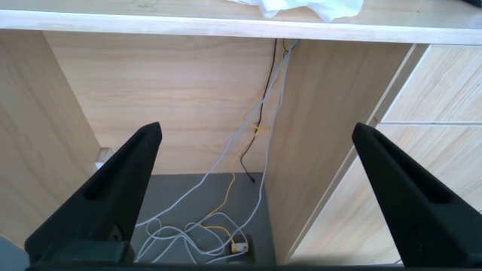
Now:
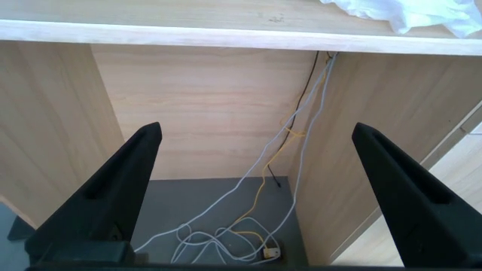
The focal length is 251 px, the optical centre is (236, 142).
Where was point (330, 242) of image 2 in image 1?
[290, 237]
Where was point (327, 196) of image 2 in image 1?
[288, 191]
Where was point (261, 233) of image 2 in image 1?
[229, 228]
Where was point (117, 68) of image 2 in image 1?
[77, 63]
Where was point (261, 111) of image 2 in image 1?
[227, 105]
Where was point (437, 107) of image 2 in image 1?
[359, 96]
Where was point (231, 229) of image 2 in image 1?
[201, 223]
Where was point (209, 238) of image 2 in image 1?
[178, 232]
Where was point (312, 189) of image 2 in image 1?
[278, 184]
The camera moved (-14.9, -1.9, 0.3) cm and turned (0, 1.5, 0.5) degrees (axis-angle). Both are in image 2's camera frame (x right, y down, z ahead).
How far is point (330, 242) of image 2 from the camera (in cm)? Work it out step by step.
Same point in image 1: (290, 237)
Lens distortion: small
Without the rotation = (290, 237) rotated by (0, -1.5, -0.5) degrees = (284, 236)
Shift in x = 284 - 330 = -46 px
Pixels from centre = 284 - 236 = 48 px
Depth = (focal length * move right - pixels from centre * move ahead) / shift = (251 * (-14.9) - 48 * 0.3) / (-46) = (-3739.9 - 14.4) / (-46) = -3754.3 / (-46) = 81.6 cm
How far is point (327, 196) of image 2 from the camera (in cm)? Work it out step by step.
Same point in image 1: (288, 191)
Lens distortion: small
Without the rotation = (288, 191) rotated by (0, -1.5, -0.5) degrees = (282, 190)
Shift in x = 282 - 327 = -45 px
Pixels from centre = 282 - 236 = 46 px
Depth = (focal length * move right - pixels from centre * move ahead) / shift = (251 * (-14.9) - 46 * 0.3) / (-45) = (-3739.9 - 13.8) / (-45) = -3753.7 / (-45) = 83.4 cm
